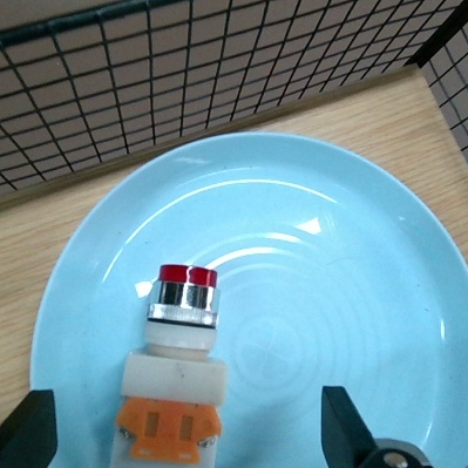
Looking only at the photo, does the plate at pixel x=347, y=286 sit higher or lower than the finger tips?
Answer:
higher
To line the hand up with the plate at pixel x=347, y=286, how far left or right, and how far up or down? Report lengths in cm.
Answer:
right by 7.1 and up by 2.9
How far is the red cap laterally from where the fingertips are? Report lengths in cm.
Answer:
left by 0.9
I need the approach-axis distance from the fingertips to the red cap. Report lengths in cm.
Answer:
2.6
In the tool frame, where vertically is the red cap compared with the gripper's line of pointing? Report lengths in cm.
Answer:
up by 4.1
